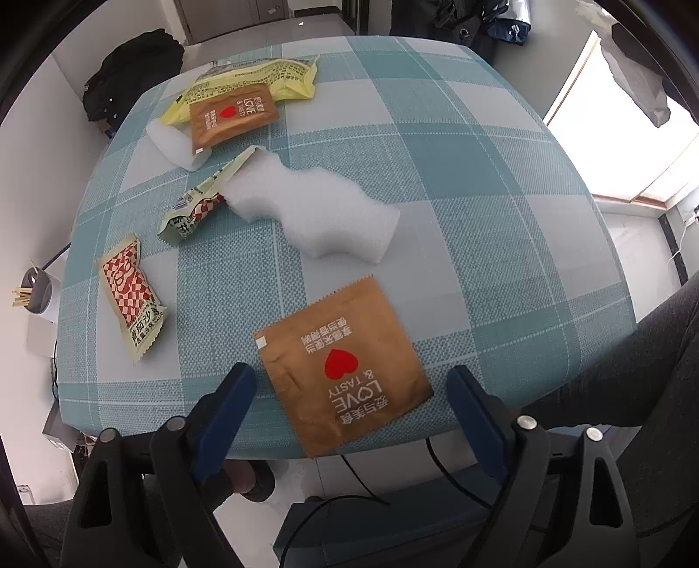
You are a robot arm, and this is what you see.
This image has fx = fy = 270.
Nearer to camera: the red checked wrapper at (129, 297), or the checked table at (459, 175)?
The red checked wrapper is the nearer one.
Nearer to camera: the point at (227, 337), or the yellow bag at (258, 77)?
The point at (227, 337) is the nearer one.
Nearer to camera: the point at (405, 252), or the point at (390, 480)?
The point at (405, 252) is the nearer one.
Nearer to camera: the point at (188, 195), or the point at (547, 154)?
The point at (188, 195) is the nearer one.
Find the depth of the point at (534, 229).
13.5 cm, roughly.
Tell me how far into the scene the point at (337, 150) sits, measured from the camera.
Roughly 15.0 cm from the viewpoint.
